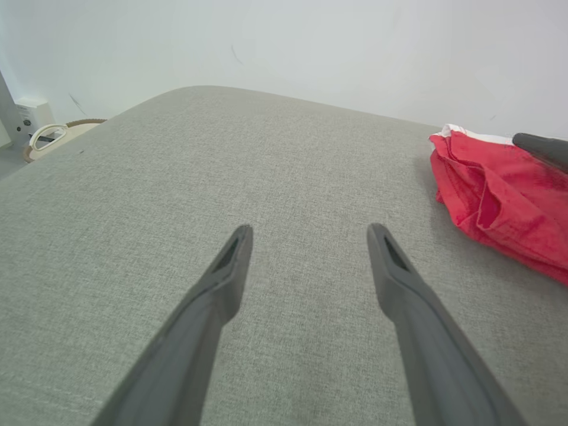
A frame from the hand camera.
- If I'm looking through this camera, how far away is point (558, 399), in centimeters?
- 14.8 centimeters.
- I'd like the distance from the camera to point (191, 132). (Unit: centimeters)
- 32.8 centimeters.
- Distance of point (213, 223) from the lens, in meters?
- 0.224 meters.
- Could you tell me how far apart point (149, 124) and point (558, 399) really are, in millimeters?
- 428 millimeters.
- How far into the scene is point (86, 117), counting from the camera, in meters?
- 0.767 meters.
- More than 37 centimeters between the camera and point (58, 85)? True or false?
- True.
